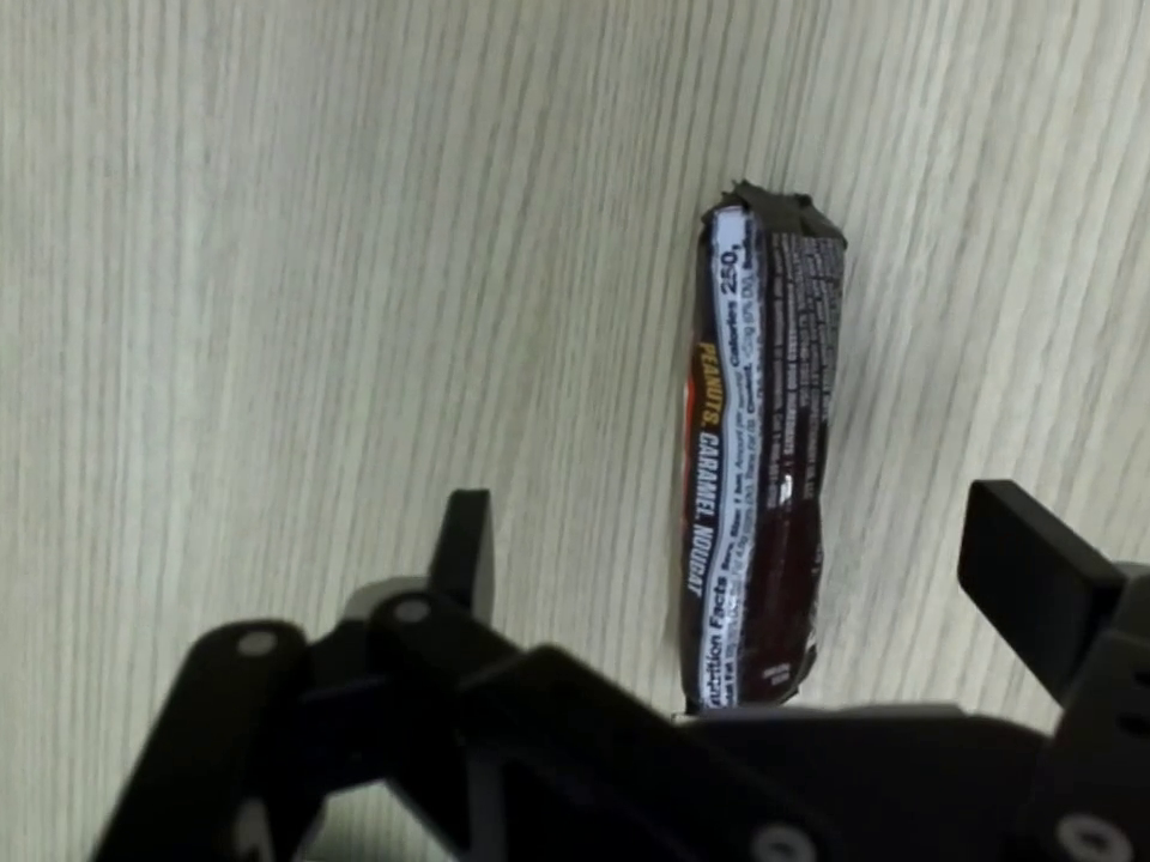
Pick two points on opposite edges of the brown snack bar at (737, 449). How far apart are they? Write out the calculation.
True size ≈ 3.0 cm
Edges: (686, 445), (826, 456)
Apparent size = √((826 − 686)² + (456 − 445)²) = 140 px
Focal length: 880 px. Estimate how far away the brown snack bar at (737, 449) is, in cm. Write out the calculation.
Depth = focal length × true size ÷ apparent size = 880 × 3.0 ÷ 140 = 18.9 cm
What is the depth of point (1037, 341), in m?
0.20
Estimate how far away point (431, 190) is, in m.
0.21
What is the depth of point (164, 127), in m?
0.22
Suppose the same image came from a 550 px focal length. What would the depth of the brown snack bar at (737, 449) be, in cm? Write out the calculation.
Depth = focal length × true size ÷ apparent size = 550 × 3.0 ÷ 140 = 11.8 cm
